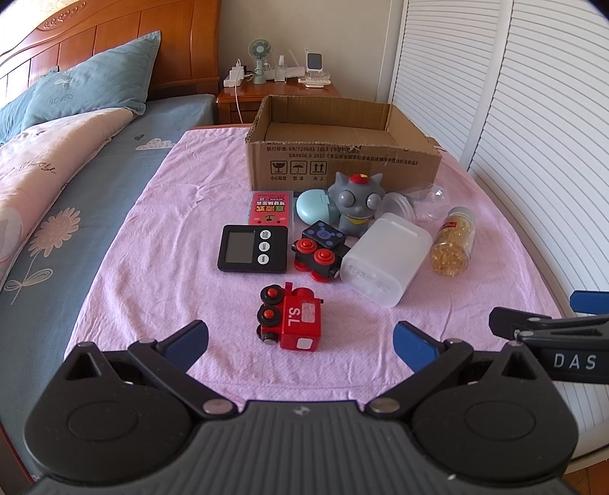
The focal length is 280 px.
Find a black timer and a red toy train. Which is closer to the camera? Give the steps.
Black timer: at (248, 248), depth ≈ 28.2 cm
Red toy train: at (288, 315), depth ≈ 21.3 cm
Compare the depths: 21.3 < 28.2
Closer: red toy train
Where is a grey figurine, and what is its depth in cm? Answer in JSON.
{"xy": [358, 195], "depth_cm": 28.0}
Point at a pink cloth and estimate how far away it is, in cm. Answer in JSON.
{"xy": [159, 279], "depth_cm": 26.6}
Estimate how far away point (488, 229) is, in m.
0.347
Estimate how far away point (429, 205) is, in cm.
35.7
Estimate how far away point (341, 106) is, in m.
0.500
